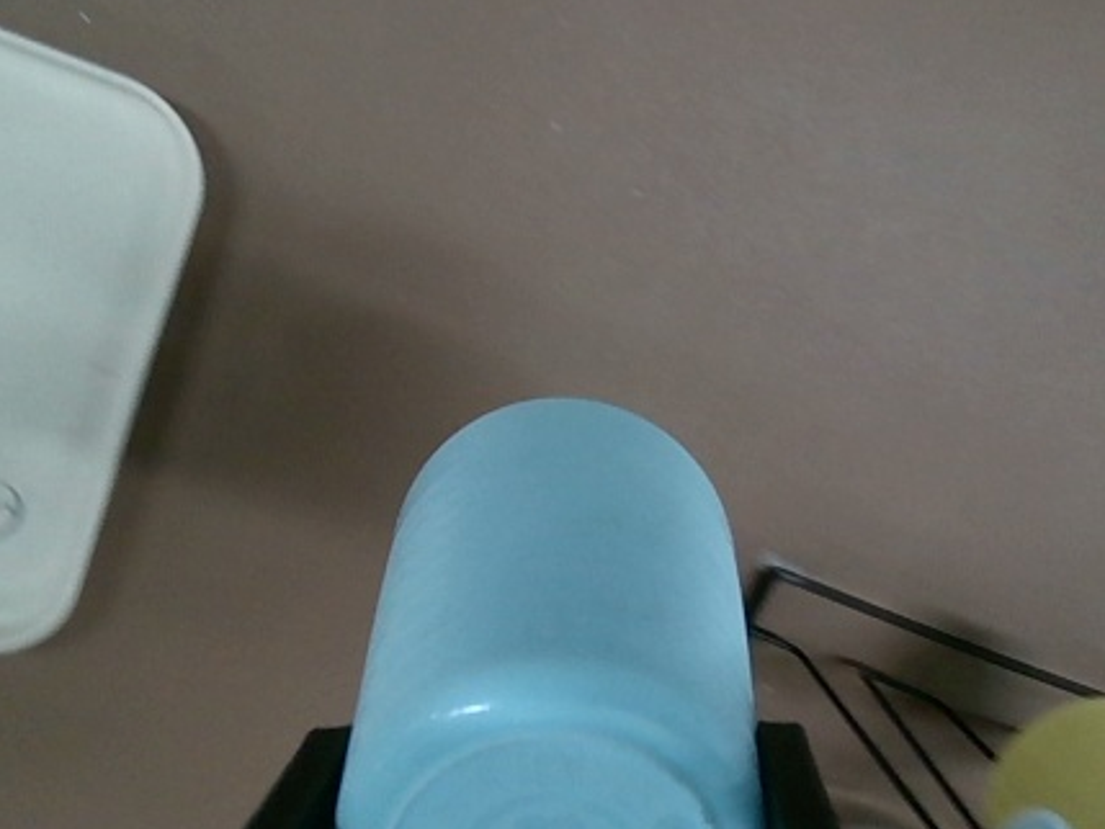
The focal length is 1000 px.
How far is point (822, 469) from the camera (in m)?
0.412
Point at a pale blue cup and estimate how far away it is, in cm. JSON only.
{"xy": [552, 799], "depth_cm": 12.7}
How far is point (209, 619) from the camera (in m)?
0.392
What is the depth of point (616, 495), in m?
0.173
